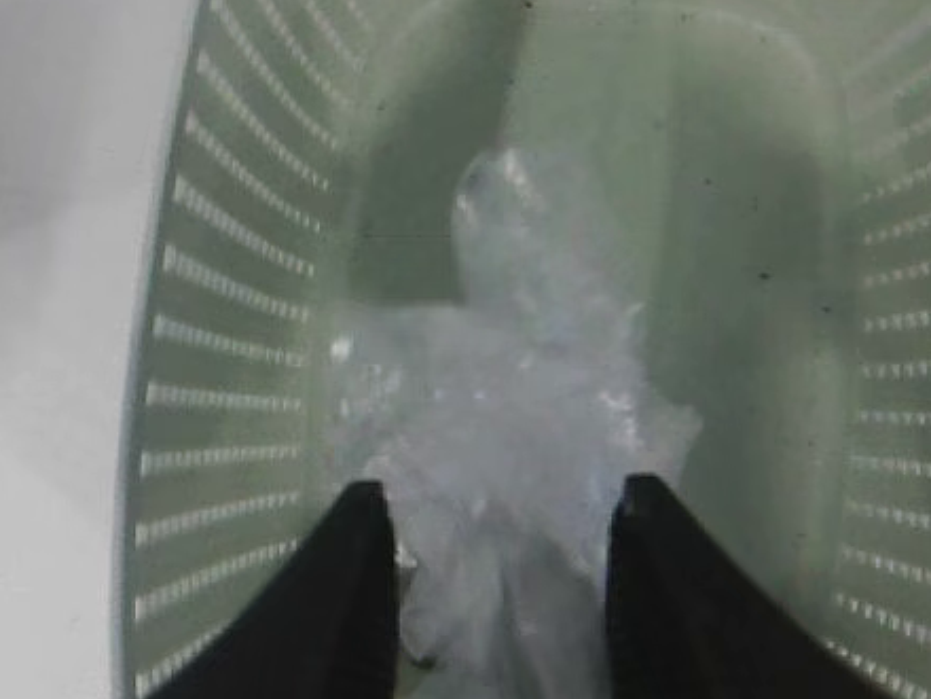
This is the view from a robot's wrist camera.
Operator: Quick sanity check: is the plastic sheet @ (x=513, y=397) closer than 9 centimetres to the end effector tips?
Robot: nope
